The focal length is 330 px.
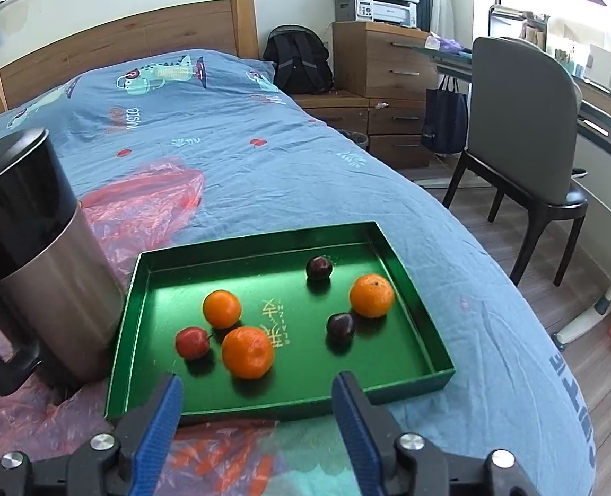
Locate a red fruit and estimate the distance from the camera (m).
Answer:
(192, 342), 0.272 m

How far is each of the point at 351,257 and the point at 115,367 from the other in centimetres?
29.4

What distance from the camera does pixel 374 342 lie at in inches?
11.96

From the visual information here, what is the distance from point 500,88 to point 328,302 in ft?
3.04

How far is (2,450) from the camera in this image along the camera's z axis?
162 mm

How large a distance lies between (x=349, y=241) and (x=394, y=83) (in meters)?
1.50

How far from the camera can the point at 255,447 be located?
21.1cm

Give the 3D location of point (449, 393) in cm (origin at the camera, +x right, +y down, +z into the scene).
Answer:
(13.4, 12.3, 25.1)

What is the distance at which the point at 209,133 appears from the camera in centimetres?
83.0

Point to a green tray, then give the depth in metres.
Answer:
(436,357), 0.274 metres

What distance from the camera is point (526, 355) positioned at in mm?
274

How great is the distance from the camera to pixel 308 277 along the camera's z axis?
363 mm

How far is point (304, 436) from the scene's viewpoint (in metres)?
0.22

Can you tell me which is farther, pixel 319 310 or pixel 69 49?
pixel 69 49

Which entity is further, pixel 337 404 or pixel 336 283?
pixel 336 283

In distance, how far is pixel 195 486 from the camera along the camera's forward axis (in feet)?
0.60

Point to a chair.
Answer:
(526, 150)

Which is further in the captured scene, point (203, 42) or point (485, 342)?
point (203, 42)

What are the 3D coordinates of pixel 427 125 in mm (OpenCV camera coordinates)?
(635, -636, 1509)

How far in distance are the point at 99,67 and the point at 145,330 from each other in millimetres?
1678
